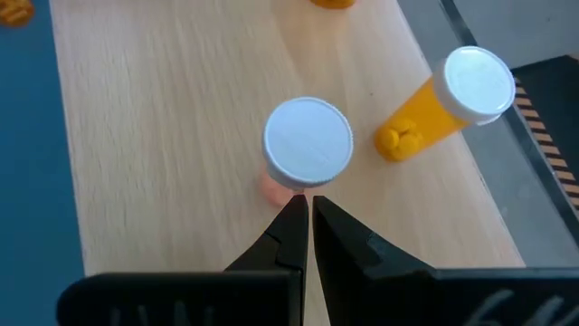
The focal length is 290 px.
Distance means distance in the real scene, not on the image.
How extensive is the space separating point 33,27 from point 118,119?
0.274 metres

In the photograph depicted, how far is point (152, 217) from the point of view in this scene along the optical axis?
0.431ft

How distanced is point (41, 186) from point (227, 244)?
0.769 feet

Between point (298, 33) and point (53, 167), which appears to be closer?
point (298, 33)

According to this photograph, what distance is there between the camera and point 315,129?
0.281 ft

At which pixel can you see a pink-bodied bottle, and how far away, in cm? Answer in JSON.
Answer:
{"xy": [307, 149], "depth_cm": 8.4}

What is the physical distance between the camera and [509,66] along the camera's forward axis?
1.424 m

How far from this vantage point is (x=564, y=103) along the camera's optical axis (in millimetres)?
1396

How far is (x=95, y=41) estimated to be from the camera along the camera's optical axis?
153 millimetres

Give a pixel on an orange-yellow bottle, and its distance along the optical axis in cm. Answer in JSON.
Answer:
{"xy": [452, 94], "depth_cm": 9.8}

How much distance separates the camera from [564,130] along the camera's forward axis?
1.353 metres

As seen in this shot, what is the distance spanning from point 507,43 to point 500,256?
1.770 meters

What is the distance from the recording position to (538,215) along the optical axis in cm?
121.6

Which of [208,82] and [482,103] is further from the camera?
[208,82]

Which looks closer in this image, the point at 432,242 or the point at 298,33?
the point at 432,242

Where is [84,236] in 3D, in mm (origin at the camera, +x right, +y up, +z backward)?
(-87, -32, -126)

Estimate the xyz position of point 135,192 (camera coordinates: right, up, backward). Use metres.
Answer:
(-0.069, -0.013, -0.133)

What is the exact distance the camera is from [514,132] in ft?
4.325

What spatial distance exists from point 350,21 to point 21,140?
0.307 metres
